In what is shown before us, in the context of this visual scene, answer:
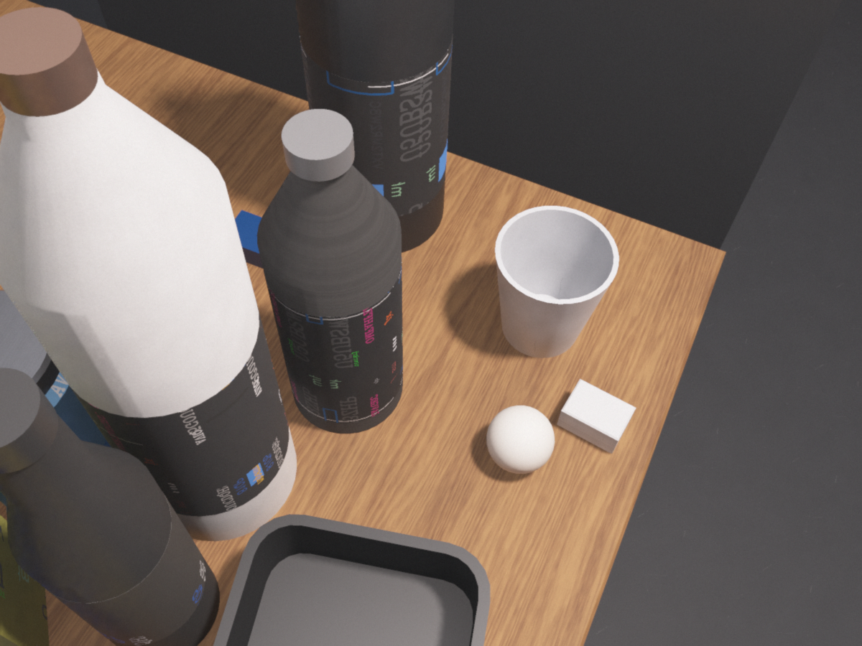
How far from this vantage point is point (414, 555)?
44.9 centimetres

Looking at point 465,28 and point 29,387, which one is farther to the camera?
point 465,28

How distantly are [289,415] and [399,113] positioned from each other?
0.638 ft

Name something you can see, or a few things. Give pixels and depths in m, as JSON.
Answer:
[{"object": "bottle", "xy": [334, 279], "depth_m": 0.396}, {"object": "block", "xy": [595, 415], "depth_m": 0.513}]

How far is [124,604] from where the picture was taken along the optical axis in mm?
366

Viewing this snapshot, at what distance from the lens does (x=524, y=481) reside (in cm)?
51.1

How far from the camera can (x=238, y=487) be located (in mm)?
440

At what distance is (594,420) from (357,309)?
17.6 cm

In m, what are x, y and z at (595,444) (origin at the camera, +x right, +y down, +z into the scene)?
(0.100, 0.074, 0.523)

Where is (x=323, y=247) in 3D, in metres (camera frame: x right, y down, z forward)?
(-0.048, -0.034, 0.388)

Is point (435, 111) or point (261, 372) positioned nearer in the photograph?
point (261, 372)

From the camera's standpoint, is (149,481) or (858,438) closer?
(149,481)

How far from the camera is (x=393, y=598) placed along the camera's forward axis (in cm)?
46.9

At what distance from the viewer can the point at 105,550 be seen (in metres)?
0.331

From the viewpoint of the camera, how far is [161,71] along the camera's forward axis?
27.52 inches

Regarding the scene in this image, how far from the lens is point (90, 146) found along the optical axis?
26.8cm

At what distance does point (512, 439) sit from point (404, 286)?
0.493 ft

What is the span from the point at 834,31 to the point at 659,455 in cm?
116.7
